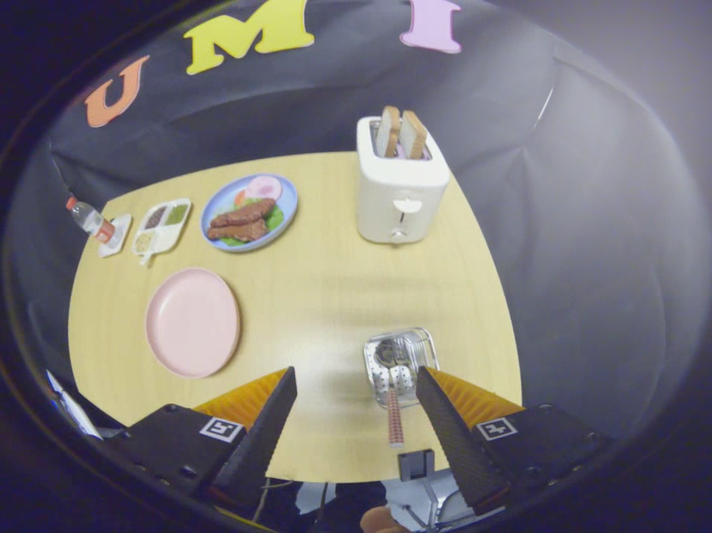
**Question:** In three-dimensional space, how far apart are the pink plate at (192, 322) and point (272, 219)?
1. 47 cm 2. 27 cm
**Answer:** 2.

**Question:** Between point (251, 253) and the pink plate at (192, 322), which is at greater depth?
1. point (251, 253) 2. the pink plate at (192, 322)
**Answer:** 1.

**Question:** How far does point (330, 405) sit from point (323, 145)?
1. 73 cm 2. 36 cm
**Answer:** 1.

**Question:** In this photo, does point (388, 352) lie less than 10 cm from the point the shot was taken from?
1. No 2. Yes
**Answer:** 1.

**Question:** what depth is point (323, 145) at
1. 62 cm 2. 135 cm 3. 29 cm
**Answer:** 1.

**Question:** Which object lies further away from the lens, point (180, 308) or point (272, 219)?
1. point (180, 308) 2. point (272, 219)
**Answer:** 2.

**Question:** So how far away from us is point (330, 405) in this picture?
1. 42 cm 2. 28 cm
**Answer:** 2.

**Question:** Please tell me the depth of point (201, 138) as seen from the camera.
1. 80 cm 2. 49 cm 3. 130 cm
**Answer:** 2.

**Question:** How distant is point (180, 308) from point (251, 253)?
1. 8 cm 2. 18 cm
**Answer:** 2.

